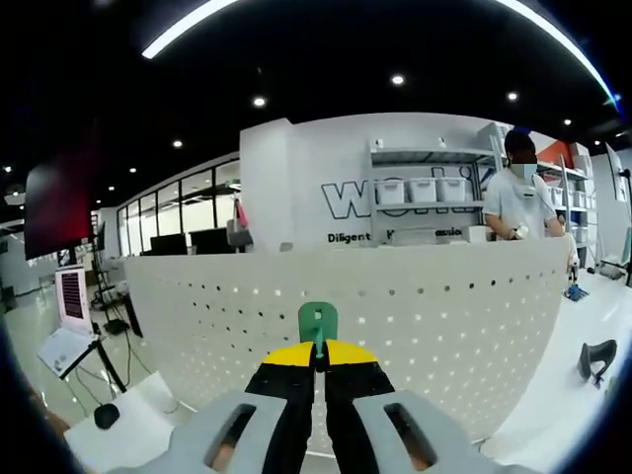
Prompt: camera to the point at (205,198) distance pls
In metres, please. Roughly is fine.
Response: approx. 3.6 metres

Prompt: Estimate the depth separation of the point at (460,234) relative to the point at (461,344). In metres, please. Roughly is fine.
Response: approx. 2.1 metres

Prompt: Does the point at (477,165) appear closer to the camera than the point at (438,363) in this picture? (yes/no)
Response: no

Prompt: Which is the more distant of the point at (285,115) and the point at (399,376)?
Response: the point at (285,115)

Prompt: How far do you reckon the point at (205,198) is from the point at (461,344)? In metres, please. Roughly is fine.
Response: approx. 4.3 metres

